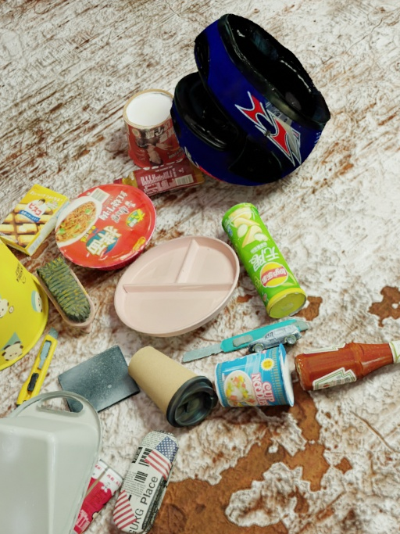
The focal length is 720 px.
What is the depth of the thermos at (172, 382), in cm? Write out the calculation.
Opposite edges: (138, 350), (206, 417)
Actual span across the view ≈ 15.3 cm
Span in the image = √((206 - 138)² + (417 - 350)²) = 95 px
Depth = focal length × actual span / span in the image = 720 × 15.3 / 95 = 116.0 cm
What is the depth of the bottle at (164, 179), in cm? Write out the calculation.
Opposite edges: (114, 183), (194, 165)
Actual span across the view ≈ 16.0 cm
Span in the image = √((194 - 114)² + (183 - 165)²) = 82 px
Depth = focal length × actual span / span in the image = 720 × 16.0 / 82 = 140.5 cm
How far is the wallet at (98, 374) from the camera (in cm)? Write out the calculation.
Opposite edges: (62, 389), (125, 358)
Actual span across the view ≈ 11.8 cm
Span in the image = √((125 - 62)² + (389 - 358)²) = 70 px
Depth = focal length × actual span / span in the image = 720 × 11.8 / 70 = 121.4 cm
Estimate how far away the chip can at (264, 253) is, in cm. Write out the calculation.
Opposite edges: (234, 205), (293, 315)
Actual span across the view ≈ 21.7 cm
Span in the image = √((293 - 234)² + (315 - 205)²) = 125 px
Depth = focal length × actual span / span in the image = 720 × 21.7 / 125 = 125.0 cm
